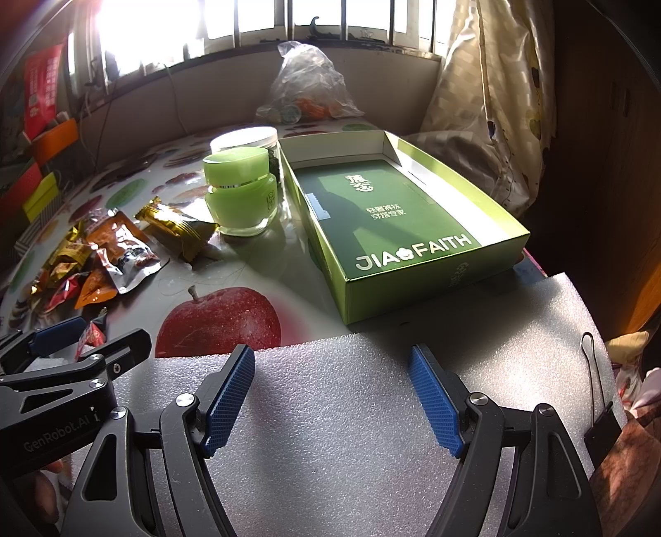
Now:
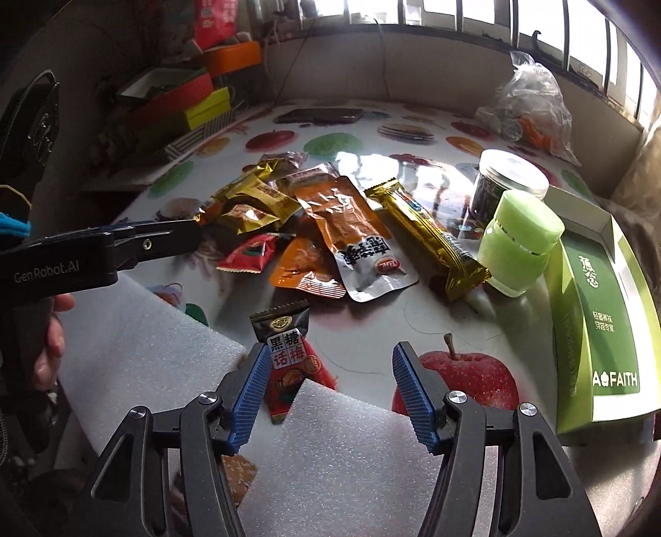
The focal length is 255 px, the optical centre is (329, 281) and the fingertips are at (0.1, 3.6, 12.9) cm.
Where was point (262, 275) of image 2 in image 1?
[74, 307]
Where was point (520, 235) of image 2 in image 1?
[221, 179]
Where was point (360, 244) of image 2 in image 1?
[125, 254]
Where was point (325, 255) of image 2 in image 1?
[105, 273]
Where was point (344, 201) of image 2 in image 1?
[118, 230]
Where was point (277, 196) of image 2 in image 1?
[77, 247]
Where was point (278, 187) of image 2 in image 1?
[81, 241]
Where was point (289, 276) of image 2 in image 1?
[85, 298]
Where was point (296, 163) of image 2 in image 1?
[95, 218]
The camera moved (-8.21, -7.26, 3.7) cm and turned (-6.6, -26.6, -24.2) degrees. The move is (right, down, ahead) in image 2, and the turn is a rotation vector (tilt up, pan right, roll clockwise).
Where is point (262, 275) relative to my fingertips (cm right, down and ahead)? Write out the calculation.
Same point in image 1: (74, 307)
Lens distortion: too large to triangulate
Estimated depth: about 19.2 cm
Right of the camera: about -5.2 cm
Down from the camera: about -0.5 cm
Offset = (right, down, depth) - fingertips = (-5.2, -0.5, 19.2) - (0.1, 3.6, 12.9) = (-5.3, -4.1, 6.3) cm
Would closing now pinch that exact spot? no
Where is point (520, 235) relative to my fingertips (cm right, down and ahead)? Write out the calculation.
Same point in image 1: (221, 179)
Lens distortion: too large to triangulate
Estimated depth: about 12.2 cm
Right of the camera: about 11.7 cm
Down from the camera: about -2.8 cm
Offset = (right, down, depth) - fingertips = (11.7, -2.8, 12.2) - (0.1, 3.6, 12.9) = (11.6, -6.4, -0.7) cm
Would closing now pinch that exact spot? no
